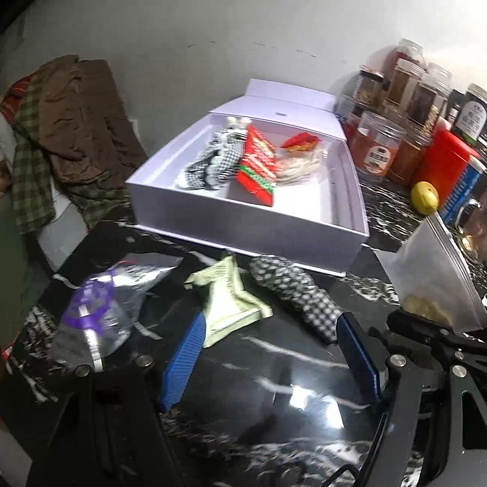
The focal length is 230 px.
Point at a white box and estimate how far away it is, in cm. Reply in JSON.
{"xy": [316, 225], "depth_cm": 18.0}
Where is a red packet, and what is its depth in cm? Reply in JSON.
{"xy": [256, 173], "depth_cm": 25.0}
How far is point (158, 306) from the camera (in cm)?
16.9
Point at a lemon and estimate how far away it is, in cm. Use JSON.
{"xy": [424, 195], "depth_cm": 30.8}
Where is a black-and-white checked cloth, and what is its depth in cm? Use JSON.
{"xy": [274, 272], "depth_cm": 18.5}
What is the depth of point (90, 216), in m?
0.52
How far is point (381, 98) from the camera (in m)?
0.39
